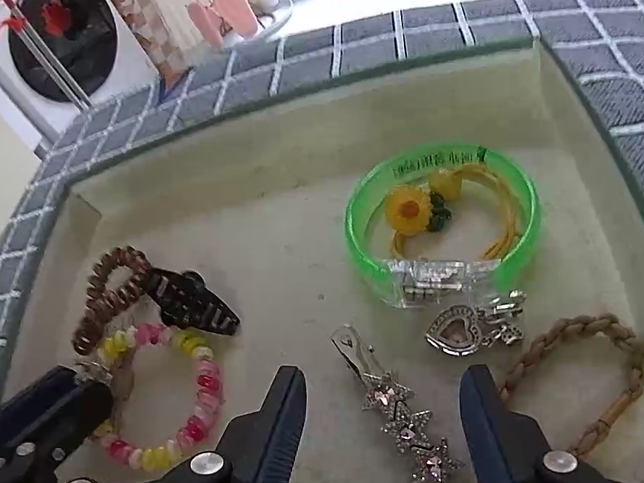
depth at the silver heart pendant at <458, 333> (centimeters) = 15
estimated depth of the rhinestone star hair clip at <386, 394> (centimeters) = 14
